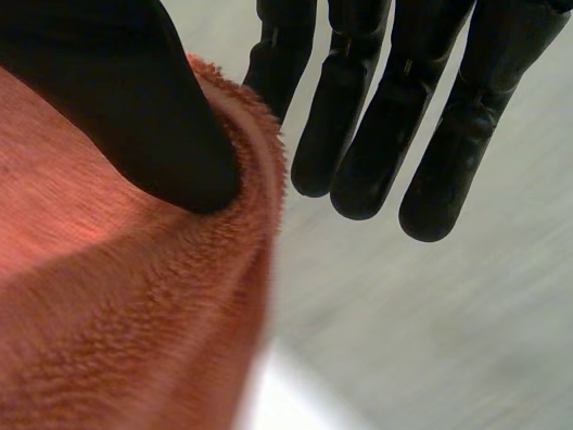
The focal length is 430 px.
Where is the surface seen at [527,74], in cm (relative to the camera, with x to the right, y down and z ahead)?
(25.1, -14.6, 44.1)

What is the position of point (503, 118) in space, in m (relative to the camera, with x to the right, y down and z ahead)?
(0.228, -0.101, 0.446)

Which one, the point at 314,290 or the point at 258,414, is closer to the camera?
the point at 258,414

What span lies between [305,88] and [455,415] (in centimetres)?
41.7

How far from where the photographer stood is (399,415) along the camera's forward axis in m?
0.46

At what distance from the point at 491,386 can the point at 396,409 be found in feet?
0.34

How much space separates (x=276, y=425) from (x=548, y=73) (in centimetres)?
43.9

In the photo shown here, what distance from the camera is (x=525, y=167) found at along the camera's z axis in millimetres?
432

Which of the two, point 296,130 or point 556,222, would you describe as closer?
point 556,222

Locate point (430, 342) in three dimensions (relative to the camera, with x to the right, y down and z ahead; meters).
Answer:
(0.155, 0.137, 0.451)

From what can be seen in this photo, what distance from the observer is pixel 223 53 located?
0.61 m

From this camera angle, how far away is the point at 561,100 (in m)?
0.42

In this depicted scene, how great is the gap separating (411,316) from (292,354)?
0.15 m

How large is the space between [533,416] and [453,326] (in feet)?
0.36

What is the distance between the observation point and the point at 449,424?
1.425 feet

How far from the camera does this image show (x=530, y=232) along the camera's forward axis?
42.3 centimetres

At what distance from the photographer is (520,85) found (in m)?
0.44

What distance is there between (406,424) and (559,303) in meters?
0.20

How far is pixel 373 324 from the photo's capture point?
0.48 metres

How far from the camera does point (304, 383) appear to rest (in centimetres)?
46.6
